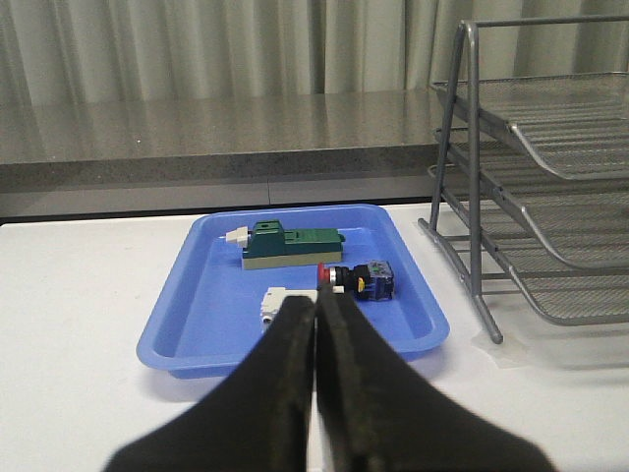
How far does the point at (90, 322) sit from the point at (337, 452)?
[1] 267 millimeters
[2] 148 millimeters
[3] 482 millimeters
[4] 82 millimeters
3
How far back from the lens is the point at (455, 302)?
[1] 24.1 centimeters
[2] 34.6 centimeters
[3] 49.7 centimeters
3
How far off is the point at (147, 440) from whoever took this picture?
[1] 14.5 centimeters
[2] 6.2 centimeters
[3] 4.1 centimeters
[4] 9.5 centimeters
2
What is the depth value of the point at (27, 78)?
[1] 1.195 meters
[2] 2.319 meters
1
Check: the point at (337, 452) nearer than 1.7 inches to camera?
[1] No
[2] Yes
1
